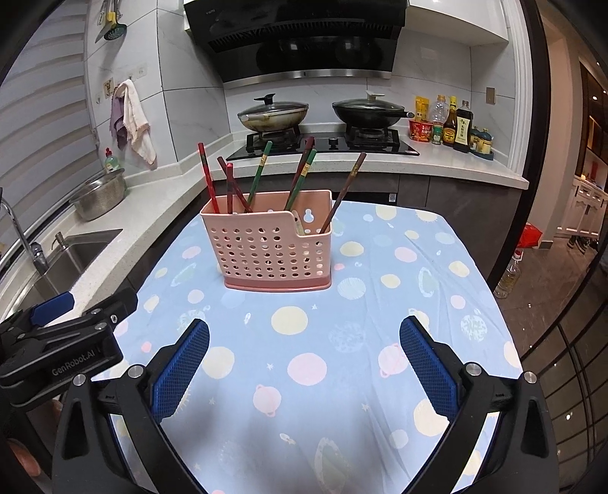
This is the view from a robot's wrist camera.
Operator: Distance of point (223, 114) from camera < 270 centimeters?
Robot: yep
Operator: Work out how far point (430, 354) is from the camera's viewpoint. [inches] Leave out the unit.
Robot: 3.2
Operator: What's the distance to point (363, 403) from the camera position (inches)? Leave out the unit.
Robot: 9.1
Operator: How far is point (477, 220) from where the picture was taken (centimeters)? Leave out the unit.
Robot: 80.4
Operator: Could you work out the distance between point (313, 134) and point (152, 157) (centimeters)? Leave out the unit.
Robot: 78.6
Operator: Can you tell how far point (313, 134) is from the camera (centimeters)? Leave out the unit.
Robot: 111.0
